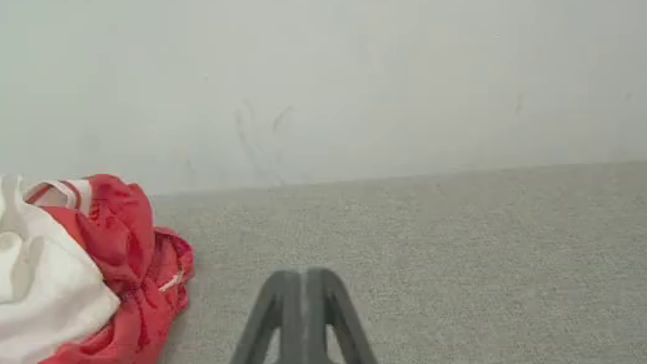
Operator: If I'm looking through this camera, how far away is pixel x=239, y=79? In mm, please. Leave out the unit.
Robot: 562
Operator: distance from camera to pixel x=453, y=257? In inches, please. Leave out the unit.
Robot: 14.1
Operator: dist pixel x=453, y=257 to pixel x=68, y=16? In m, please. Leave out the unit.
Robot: 0.380
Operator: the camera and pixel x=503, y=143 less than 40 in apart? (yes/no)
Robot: yes
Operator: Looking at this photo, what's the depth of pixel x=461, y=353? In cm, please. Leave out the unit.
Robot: 28.9
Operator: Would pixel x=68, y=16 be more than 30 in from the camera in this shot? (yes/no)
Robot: no
